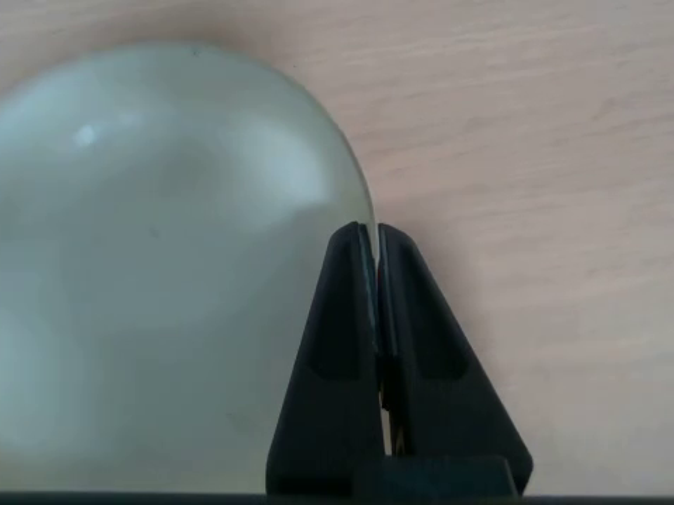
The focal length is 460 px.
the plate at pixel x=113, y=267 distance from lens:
6.2 inches
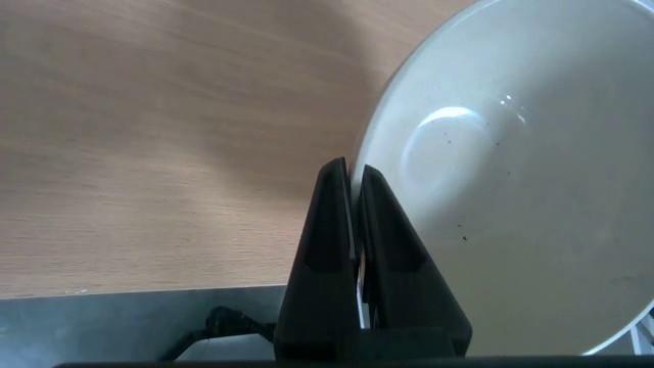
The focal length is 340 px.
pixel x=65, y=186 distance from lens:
5.4 inches
